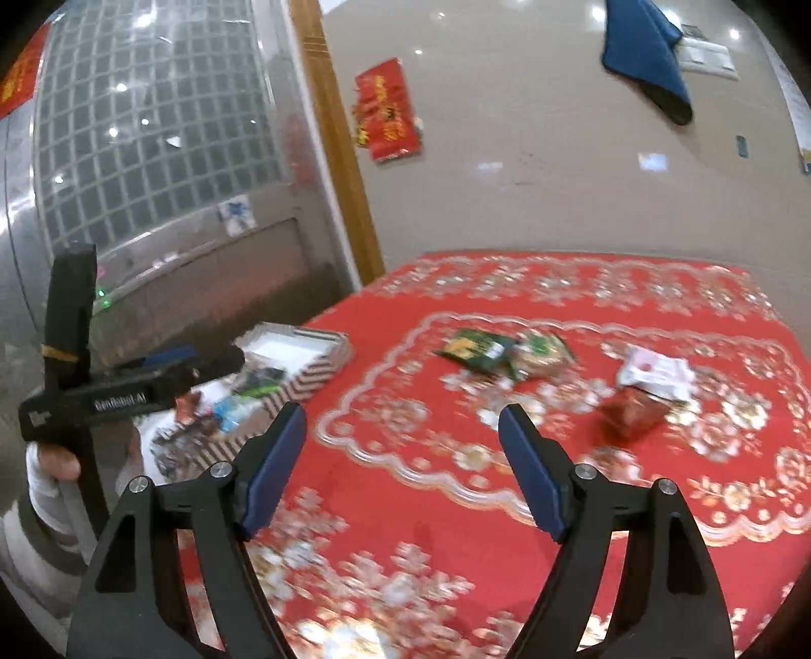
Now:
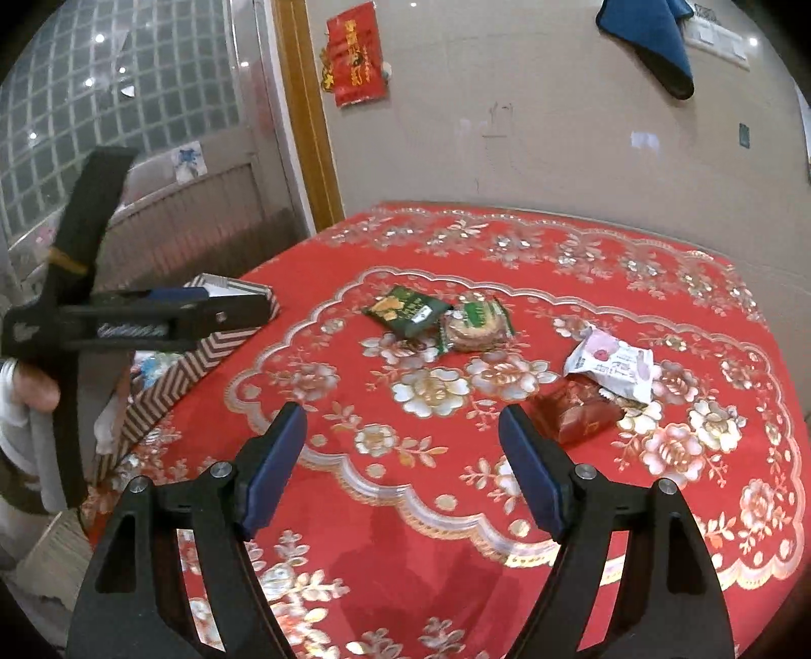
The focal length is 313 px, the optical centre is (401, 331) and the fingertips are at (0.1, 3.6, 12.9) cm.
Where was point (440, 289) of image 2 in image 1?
[501, 328]
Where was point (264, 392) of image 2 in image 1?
[356, 427]
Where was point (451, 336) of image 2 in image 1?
[522, 367]
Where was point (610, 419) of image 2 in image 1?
[660, 416]
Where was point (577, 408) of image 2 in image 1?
[634, 411]
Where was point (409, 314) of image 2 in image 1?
[483, 351]
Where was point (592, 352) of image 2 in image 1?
[638, 365]
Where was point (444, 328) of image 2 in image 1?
[514, 361]
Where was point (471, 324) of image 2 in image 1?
[538, 355]
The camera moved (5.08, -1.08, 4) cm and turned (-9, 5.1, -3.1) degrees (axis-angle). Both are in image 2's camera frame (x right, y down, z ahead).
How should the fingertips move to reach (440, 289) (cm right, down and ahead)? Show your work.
Same point in image 1: (501, 328)
Lens distortion: too large to triangulate
Depth ≈ 36.8 cm
Right of the camera = (x - centre x) · depth / focal length = (440 - 401) · 36.8 / 313 = 4.6 cm
Down from the camera = (y - centre y) · depth / focal length = (289 - 331) · 36.8 / 313 = -4.9 cm
From the fingertips = (right, down, depth) - fingertips = (4.6, -4.9, 36.8) - (0.1, 3.6, 12.9) = (4.5, -8.5, 23.9) cm
Between the fingers? no
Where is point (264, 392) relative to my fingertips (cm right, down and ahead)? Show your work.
Same point in image 1: (356, 427)
Lens distortion: too large to triangulate
Depth ≈ 26.6 cm
Right of the camera ≈ -12.8 cm
Down from the camera ≈ 5.6 cm
From the fingertips = (right, down, depth) - fingertips = (-12.8, 5.6, 26.6) - (0.1, 3.6, 12.9) = (-12.9, 2.0, 13.7) cm
Between the fingers? no
